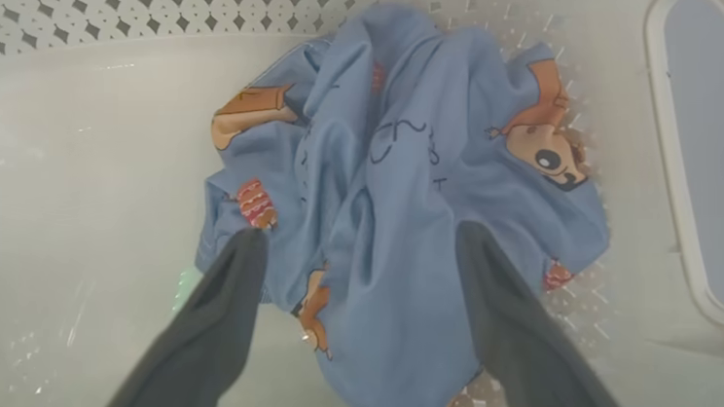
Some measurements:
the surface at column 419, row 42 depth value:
6 inches
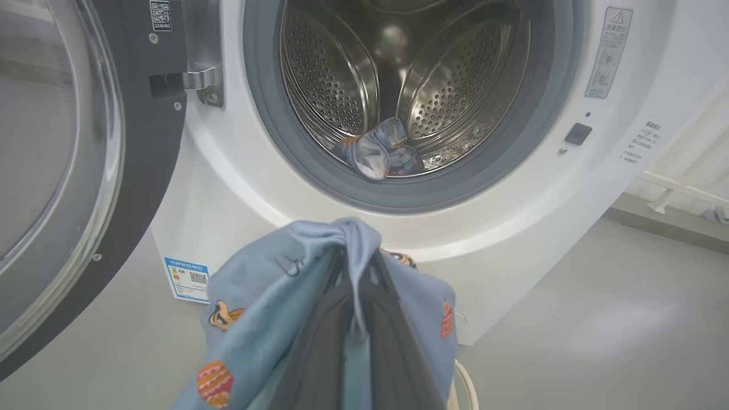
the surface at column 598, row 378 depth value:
22 inches
